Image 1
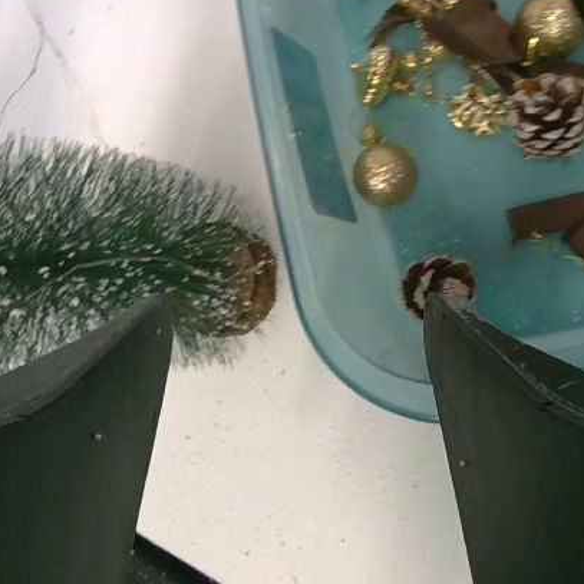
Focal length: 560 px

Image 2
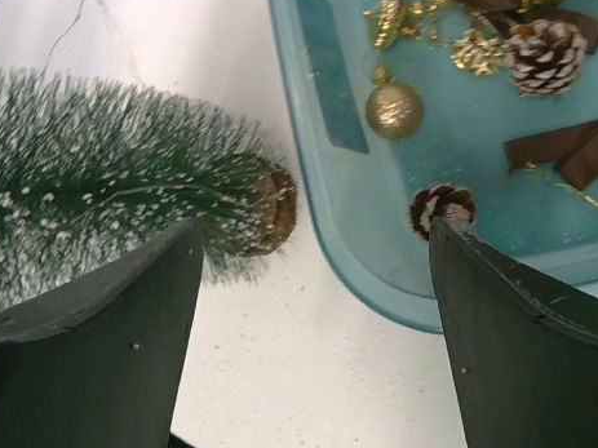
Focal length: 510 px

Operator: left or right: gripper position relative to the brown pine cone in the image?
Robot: left
